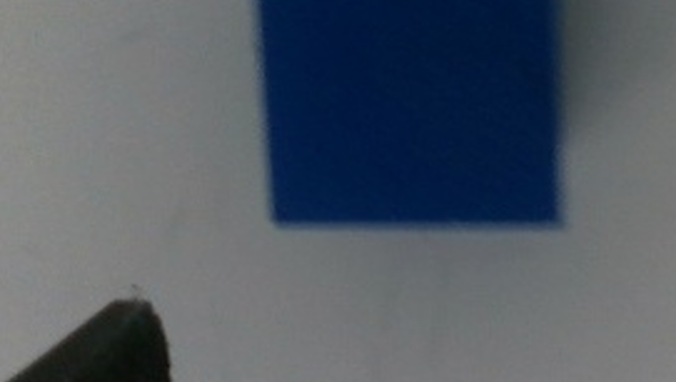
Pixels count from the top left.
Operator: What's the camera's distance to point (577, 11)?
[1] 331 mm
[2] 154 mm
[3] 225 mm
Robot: [3] 225 mm
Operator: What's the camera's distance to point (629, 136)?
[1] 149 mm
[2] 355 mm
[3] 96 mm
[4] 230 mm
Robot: [4] 230 mm
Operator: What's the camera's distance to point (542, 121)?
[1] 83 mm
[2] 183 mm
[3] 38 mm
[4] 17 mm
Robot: [2] 183 mm
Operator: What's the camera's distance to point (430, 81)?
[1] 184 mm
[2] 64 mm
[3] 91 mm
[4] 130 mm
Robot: [1] 184 mm
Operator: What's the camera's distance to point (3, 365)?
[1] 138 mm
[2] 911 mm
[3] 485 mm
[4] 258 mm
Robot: [4] 258 mm
